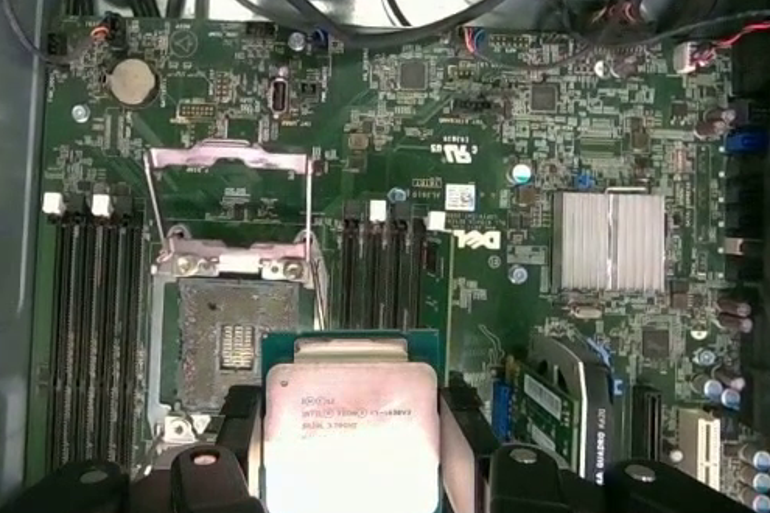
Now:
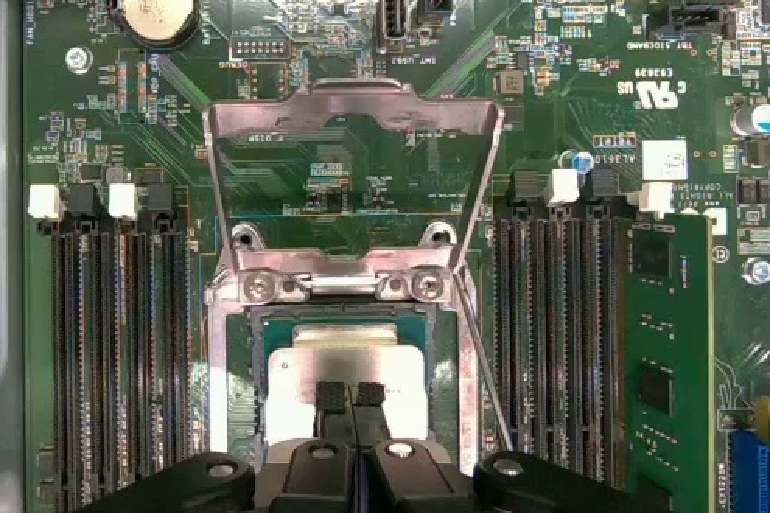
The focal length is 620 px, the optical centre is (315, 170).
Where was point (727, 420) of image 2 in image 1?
[492, 373]
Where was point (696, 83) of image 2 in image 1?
[484, 147]
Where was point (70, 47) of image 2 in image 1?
[75, 105]
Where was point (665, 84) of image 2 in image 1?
[463, 147]
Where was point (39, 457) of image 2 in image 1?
[39, 368]
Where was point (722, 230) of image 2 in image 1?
[496, 246]
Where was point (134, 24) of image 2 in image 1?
[116, 92]
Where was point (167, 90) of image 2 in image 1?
[136, 136]
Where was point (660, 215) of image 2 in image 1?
[435, 232]
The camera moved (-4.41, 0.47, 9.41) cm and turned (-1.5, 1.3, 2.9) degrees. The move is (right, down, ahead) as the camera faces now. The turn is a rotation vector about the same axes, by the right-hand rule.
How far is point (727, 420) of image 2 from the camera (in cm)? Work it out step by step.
Same point in image 1: (492, 373)
Lens distortion: small
Corrected for the turn = (492, 373) rotated by (1.5, -1.3, -2.9) degrees = (485, 345)
Shift in x = 485 - 727 = -242 px
Pixels from centre = 485 - 315 = 170 px
Depth = (focal length * move right - pixels from centre * move ahead) / shift = (620 * (-4.41) - 170 * 9.41) / (-242) = (-2734.2 - 1599.7) / (-242) = -4333.9 / (-242) = 17.9 cm
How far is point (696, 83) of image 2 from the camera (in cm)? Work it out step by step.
Same point in image 1: (484, 147)
Lens distortion: small
Corrected for the turn = (484, 147) rotated by (1.5, -1.3, -2.9) degrees = (467, 123)
Shift in x = 467 - 696 = -229 px
Pixels from centre = 467 - 315 = 152 px
Depth = (focal length * move right - pixels from centre * move ahead) / shift = (620 * (-4.41) - 152 * 9.41) / (-229) = (-2734.2 - 1430.32) / (-229) = -4164.52 / (-229) = 18.2 cm
